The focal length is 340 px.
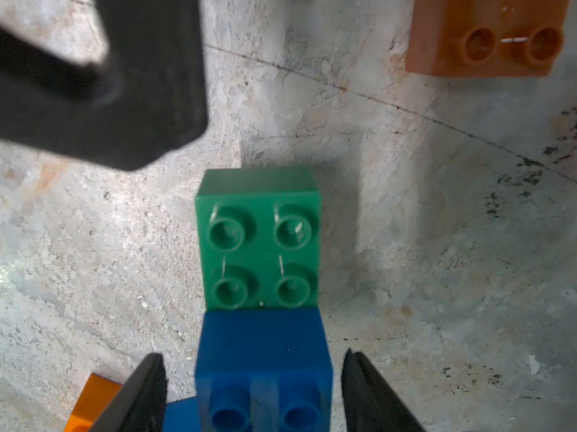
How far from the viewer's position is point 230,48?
0.103 metres

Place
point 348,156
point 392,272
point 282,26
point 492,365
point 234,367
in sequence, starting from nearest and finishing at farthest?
1. point 234,367
2. point 282,26
3. point 348,156
4. point 392,272
5. point 492,365

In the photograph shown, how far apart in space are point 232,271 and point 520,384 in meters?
0.162

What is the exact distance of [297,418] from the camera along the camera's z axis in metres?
0.086

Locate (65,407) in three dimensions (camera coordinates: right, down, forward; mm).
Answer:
(-109, 86, 161)

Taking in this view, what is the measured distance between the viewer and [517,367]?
0.575 feet

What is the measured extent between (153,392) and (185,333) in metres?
0.057

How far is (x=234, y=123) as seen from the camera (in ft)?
0.371

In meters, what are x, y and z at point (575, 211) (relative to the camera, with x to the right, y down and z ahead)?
(0.105, -0.003, 0.143)

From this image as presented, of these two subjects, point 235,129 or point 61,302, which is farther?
point 61,302

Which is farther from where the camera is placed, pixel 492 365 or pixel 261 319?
pixel 492 365

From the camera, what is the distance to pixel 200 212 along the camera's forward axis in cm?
8.4

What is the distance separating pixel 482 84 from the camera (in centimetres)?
11.8

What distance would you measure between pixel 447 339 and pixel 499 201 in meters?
0.062

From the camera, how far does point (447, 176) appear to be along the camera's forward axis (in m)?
0.131

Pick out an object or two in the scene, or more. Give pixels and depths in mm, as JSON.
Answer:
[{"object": "dark blue brick", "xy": [265, 383], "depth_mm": 81}, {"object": "green square brick", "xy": [257, 241], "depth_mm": 87}]

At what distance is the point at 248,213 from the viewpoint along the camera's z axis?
8.4cm

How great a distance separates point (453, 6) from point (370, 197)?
2.41 inches
